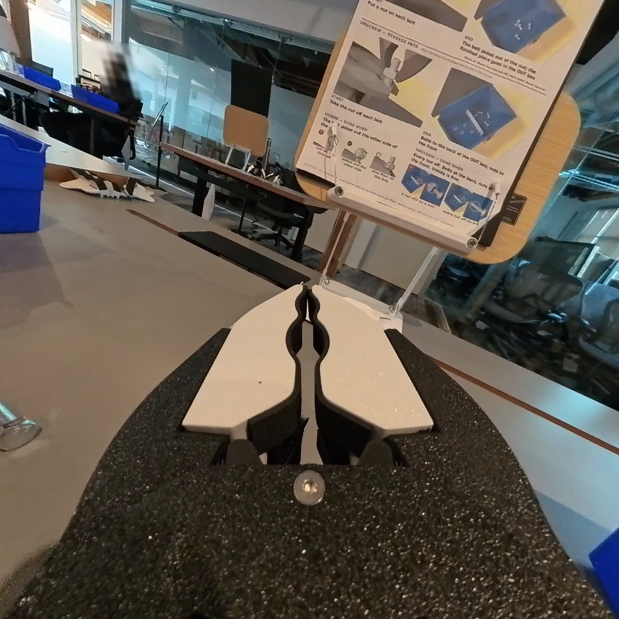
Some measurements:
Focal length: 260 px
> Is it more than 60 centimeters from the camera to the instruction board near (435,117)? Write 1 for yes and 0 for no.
0
